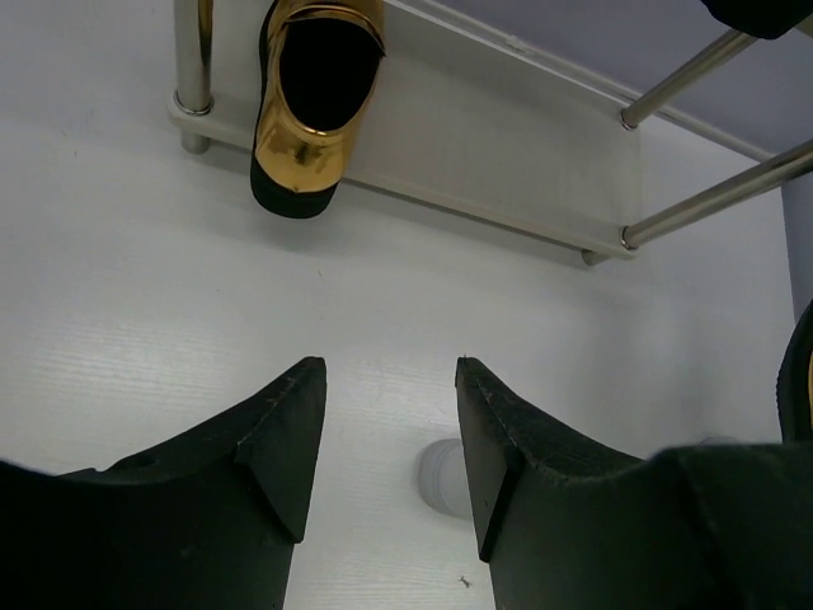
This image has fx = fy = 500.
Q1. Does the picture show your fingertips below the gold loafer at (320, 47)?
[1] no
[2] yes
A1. 2

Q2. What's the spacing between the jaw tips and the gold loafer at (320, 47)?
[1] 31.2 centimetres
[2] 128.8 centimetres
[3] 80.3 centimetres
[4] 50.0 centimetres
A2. 1

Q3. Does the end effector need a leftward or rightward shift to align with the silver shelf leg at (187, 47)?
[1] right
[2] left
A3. 2

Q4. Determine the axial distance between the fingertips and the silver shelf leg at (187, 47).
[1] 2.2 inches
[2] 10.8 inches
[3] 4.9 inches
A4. 2

